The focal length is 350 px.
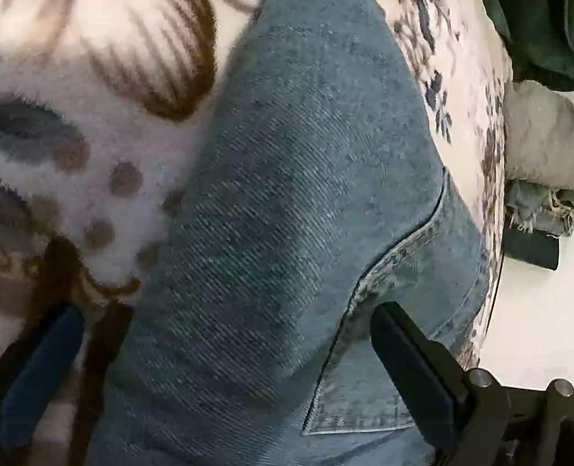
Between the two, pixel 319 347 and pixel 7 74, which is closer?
pixel 7 74

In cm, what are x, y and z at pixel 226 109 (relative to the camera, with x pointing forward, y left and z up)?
(10.6, 1.9, 4.0)

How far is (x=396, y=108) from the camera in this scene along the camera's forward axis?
0.392 ft

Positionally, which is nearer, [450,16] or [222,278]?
[222,278]

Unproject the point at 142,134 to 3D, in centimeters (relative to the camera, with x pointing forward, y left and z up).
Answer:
(10.2, 4.6, 3.2)

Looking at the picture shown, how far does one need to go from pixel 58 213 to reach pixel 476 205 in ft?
1.44

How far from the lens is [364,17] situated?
11.6 cm

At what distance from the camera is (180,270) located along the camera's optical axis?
95 mm

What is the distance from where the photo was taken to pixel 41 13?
0.07m

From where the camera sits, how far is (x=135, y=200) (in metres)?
0.10

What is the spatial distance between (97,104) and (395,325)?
11.8 centimetres

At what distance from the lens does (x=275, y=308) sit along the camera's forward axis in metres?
0.09

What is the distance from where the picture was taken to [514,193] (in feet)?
1.99

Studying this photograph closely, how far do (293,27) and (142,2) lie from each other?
0.175ft

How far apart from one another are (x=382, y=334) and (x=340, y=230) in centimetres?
4.2

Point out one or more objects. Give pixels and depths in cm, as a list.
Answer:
- back pocket (354,374): 13.0 cm

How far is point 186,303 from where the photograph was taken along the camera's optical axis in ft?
0.30

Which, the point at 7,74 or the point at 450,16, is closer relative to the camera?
the point at 7,74
